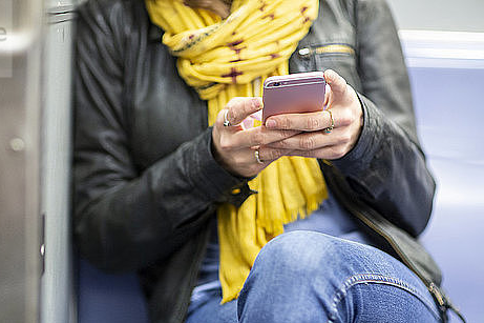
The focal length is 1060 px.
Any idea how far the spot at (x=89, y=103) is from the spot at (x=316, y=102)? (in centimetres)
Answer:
Best guess: 36.6 centimetres.
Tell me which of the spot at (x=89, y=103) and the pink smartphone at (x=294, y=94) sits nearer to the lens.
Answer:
the pink smartphone at (x=294, y=94)
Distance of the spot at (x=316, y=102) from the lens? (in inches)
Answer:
Roughly 44.7 inches.
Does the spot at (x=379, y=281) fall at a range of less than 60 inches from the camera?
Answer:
yes
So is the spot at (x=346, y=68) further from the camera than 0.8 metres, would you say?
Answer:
yes
